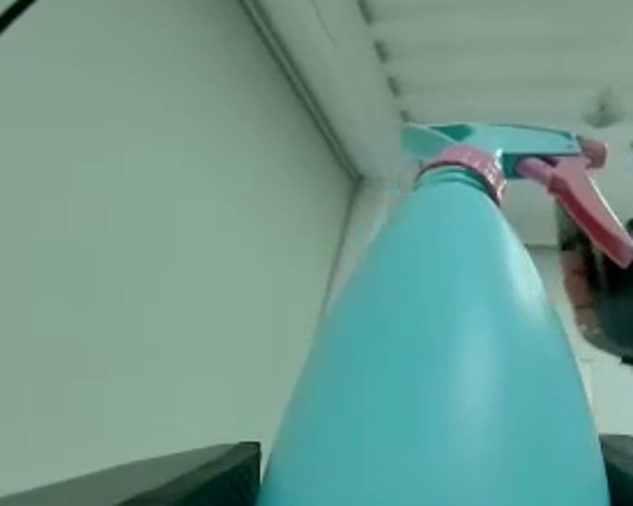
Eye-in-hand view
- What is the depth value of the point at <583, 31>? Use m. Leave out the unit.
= 1.14
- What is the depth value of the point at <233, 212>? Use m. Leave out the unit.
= 1.41
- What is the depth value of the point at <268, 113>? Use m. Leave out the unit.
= 1.53
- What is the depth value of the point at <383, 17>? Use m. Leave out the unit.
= 1.55
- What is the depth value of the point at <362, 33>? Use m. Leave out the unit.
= 1.62
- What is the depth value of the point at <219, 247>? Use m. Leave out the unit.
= 1.36
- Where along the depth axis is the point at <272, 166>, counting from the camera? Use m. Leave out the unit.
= 1.58
